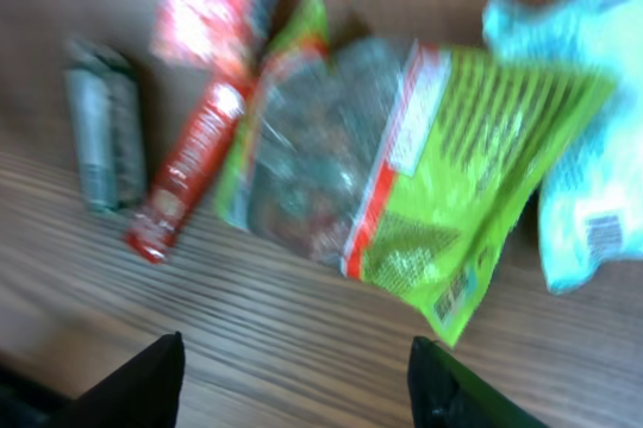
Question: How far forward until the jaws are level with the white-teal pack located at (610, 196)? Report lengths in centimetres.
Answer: 6.8

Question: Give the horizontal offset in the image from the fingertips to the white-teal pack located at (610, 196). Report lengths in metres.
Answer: right by 0.123

